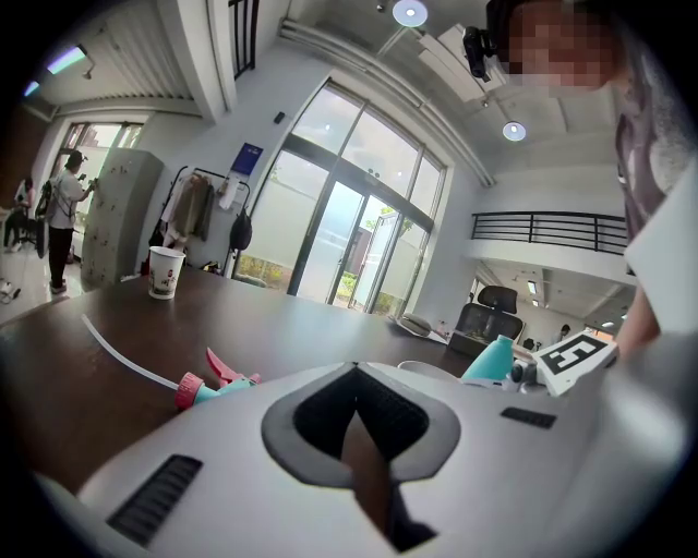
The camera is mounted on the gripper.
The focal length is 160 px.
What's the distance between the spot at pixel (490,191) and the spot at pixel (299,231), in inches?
200.5 inches
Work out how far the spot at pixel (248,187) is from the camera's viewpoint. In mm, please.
1706 millimetres
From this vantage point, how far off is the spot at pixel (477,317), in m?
1.120 metres
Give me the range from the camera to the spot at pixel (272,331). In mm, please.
295 millimetres
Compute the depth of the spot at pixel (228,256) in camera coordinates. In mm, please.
1712 millimetres
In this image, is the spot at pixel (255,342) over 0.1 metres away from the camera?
Yes
